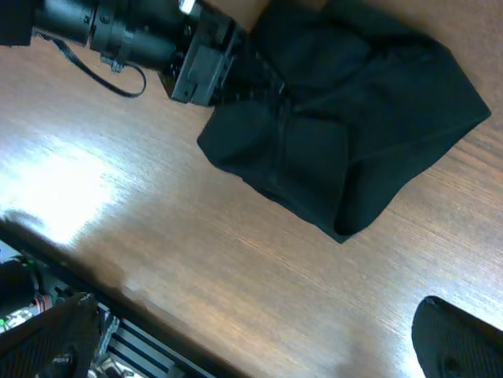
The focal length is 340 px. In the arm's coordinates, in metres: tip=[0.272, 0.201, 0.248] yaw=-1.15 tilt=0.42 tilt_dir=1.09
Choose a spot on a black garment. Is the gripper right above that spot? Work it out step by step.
Black garment: pixel (378, 104)
Spot straight below the gripper: (324, 199)
Gap right in the image ≈ 0.046 m
Gap up in the image ≈ 0.088 m
Image right, in the arm's axes = (cos(yaw), sin(yaw)) = (cos(-1.15), sin(-1.15)) = (0.408, -0.913)
Image up, in the arm's axes = (-sin(yaw), cos(yaw)) = (0.913, 0.408)
Move = gap right · image right + gap up · image up = 0.046 · (0.408, -0.913) + 0.088 · (0.913, 0.408) = (0.099, -0.006) m
New position = tip + move = (0.272, 0.201) + (0.099, -0.006) = (0.371, 0.195) m
Distance to move = √(0.099² + (-0.006)²) = 0.099 m
Lined up (within 0.02 m)? 0.099 ≥ 0.02, so no
